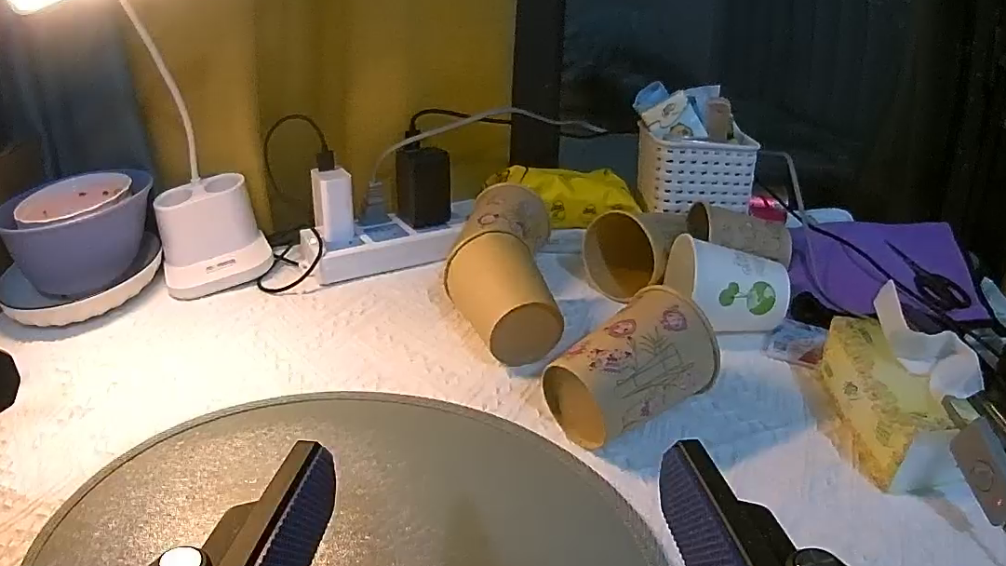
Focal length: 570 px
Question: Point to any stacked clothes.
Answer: I can't find the stacked clothes in this picture.

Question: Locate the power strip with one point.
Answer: column 393, row 239

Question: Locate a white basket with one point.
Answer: column 695, row 171

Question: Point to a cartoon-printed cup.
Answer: column 630, row 365

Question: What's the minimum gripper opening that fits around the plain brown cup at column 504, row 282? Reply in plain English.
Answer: A gripper closing on the plain brown cup at column 504, row 282 needs an opening of about 57 mm.

